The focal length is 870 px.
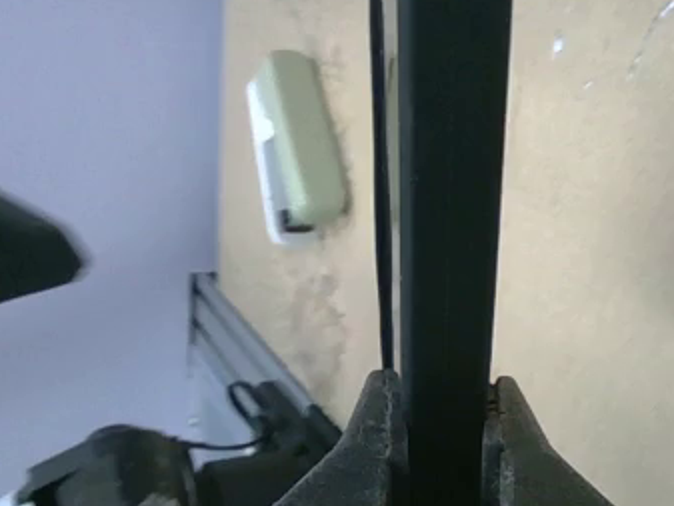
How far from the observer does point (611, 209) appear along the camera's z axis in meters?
0.275

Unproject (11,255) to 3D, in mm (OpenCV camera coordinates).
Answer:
(-82, 1, 234)

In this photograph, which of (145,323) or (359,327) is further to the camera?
(145,323)

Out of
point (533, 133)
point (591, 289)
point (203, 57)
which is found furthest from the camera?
point (203, 57)

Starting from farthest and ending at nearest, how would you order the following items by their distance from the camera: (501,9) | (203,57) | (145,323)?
(145,323), (203,57), (501,9)

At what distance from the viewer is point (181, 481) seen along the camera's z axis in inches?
17.90

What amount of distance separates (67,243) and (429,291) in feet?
0.482

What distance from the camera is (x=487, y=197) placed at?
0.316 feet

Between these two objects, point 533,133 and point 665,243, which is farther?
point 533,133

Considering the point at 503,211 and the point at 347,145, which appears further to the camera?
the point at 347,145

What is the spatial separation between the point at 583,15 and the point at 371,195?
0.178 meters

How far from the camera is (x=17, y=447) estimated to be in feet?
2.441

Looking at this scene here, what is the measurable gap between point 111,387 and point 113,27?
29.2cm

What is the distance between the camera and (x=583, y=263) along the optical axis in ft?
0.950

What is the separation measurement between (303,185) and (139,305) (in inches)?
12.97

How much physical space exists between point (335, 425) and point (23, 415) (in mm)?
343

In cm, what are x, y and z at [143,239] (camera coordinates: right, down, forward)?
(-15.2, -1.0, 72.6)

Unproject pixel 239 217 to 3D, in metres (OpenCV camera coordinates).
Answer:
(-0.069, -0.025, 0.654)

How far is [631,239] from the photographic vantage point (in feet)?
0.873

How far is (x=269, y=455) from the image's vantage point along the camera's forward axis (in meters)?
0.501

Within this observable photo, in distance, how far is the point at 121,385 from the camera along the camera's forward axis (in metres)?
0.761

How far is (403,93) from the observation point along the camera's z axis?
0.092m

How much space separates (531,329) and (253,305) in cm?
34.2
